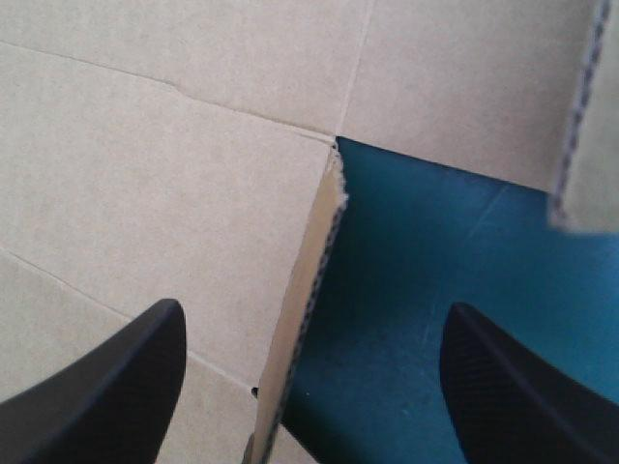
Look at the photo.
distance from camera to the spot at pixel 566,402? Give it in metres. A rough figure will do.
0.08m

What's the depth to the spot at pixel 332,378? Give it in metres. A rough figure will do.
0.18m

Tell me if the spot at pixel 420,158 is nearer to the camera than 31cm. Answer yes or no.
yes

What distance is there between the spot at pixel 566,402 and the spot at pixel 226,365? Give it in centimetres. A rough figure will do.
15cm

